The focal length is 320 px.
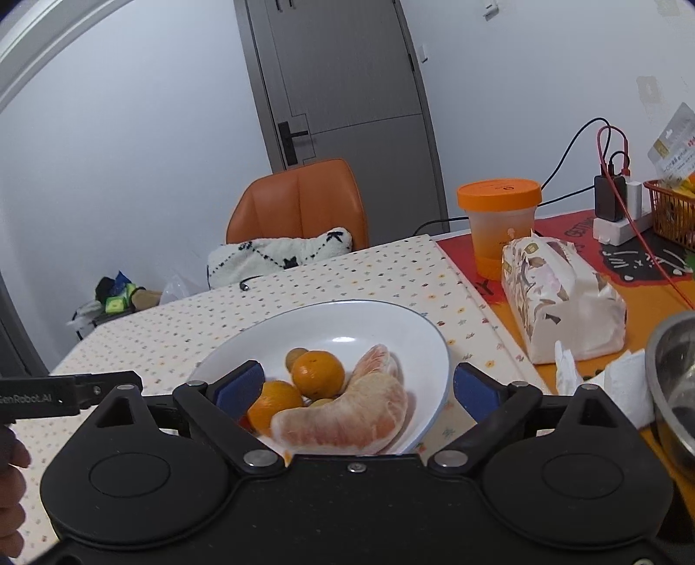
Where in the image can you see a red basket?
(671,213)

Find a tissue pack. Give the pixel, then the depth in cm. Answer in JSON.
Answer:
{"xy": [560, 300], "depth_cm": 19.7}

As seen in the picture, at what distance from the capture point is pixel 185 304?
51.6 cm

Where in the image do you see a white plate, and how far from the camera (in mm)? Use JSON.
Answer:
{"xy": [391, 317], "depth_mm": 270}

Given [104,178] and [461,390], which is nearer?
[461,390]

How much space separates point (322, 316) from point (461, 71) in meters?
1.234

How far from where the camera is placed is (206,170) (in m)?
1.530

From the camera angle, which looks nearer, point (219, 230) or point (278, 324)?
point (278, 324)

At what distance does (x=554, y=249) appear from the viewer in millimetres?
237

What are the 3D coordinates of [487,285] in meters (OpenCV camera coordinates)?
(0.148, -0.002, 0.348)

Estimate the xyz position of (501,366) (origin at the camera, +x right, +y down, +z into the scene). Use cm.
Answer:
(10.7, 5.8, 21.9)

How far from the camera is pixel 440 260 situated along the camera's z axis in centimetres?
42.8

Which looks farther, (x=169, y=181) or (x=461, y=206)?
(x=169, y=181)

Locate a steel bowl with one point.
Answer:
[676,374]

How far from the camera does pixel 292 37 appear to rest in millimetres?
1290

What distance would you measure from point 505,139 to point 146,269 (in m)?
1.973

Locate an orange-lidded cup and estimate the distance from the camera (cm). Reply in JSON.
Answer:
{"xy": [500, 222], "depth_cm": 31.8}

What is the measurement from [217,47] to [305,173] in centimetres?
114.5

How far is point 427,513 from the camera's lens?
42mm

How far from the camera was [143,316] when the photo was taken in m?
0.518

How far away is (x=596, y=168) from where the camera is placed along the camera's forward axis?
58.5 cm

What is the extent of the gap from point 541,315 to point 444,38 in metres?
1.380
